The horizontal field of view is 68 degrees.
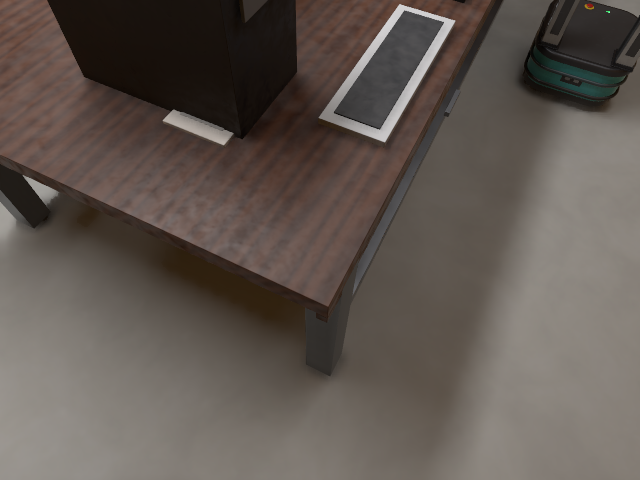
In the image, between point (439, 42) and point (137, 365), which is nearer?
point (439, 42)

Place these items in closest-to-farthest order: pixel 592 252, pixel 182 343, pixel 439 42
pixel 439 42 < pixel 182 343 < pixel 592 252

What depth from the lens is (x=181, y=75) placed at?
3.931 feet

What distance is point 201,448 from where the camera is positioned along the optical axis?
1574 mm

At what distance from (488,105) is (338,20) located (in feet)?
4.02

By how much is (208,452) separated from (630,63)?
2.47 meters

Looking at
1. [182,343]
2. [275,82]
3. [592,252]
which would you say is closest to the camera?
[275,82]

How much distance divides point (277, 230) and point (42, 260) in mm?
1314

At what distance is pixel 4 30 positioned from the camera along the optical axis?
59.96 inches

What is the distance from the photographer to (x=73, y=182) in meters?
1.20

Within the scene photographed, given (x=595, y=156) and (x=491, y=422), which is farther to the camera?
(x=595, y=156)

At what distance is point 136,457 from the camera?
5.101 ft

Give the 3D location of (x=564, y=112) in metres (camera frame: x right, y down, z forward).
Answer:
(1.278, -0.667, 2.481)

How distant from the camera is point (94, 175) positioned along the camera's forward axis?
3.977 feet

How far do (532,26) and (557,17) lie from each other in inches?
28.99

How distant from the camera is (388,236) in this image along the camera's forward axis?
2041 mm

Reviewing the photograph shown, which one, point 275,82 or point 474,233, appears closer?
point 275,82

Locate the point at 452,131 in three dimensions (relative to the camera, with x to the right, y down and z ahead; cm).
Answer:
(66.7, -54.6, 238.8)

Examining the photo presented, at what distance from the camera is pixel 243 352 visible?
1.75 metres

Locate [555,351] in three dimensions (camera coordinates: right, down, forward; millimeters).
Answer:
(884, 419, 1781)

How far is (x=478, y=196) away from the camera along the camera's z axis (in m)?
2.17

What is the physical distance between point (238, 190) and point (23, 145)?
1.967ft

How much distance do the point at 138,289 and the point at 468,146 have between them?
1655 mm
